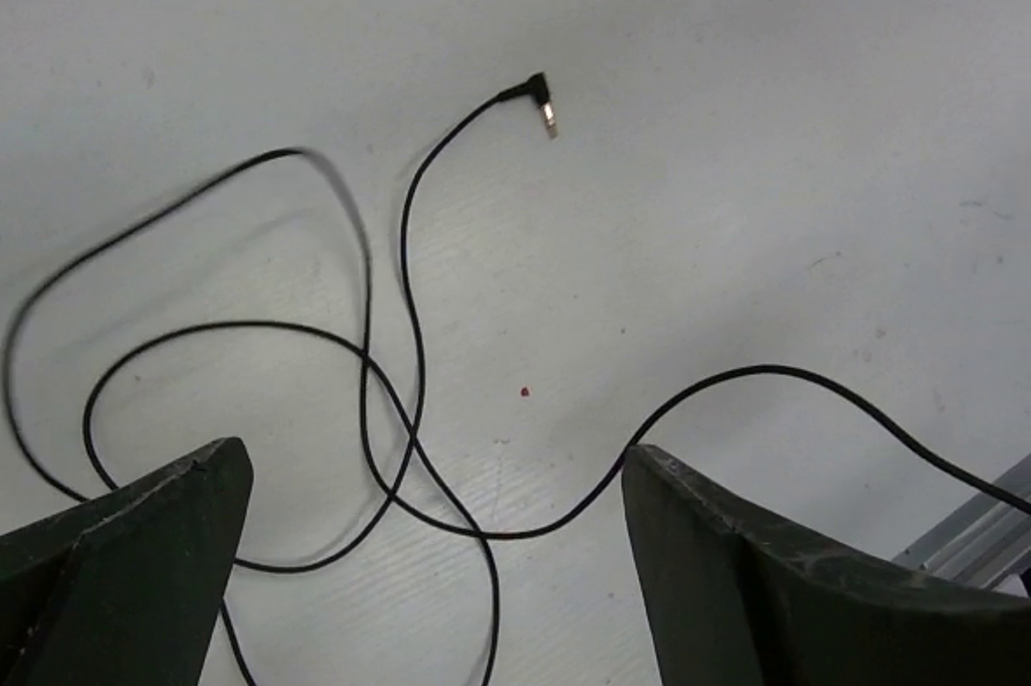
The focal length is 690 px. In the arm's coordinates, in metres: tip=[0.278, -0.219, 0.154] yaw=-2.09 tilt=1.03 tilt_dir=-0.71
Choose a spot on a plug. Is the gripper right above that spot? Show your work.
Plug: at (545, 111)
Spot straight below the gripper: (343, 459)
Gap right in the image ≈ 0.086 m
Gap up in the image ≈ 0.158 m
Image right, in the arm's axes = (cos(yaw), sin(yaw)) = (cos(-2.09), sin(-2.09)) = (-0.496, -0.868)
Image up, in the arm's axes = (-sin(yaw), cos(yaw)) = (0.868, -0.496)
Move = gap right × image right + gap up × image up = 0.086 × (-0.496, -0.868) + 0.158 × (0.868, -0.496) = (0.094, -0.153) m
Target = tip + move = (0.278, -0.219) + (0.094, -0.153) = (0.372, -0.372) m
Length of the move = √(0.094² + (-0.153)²) = 0.180 m
Lined up (within 0.02 m)? 0.180 ≥ 0.02, so no
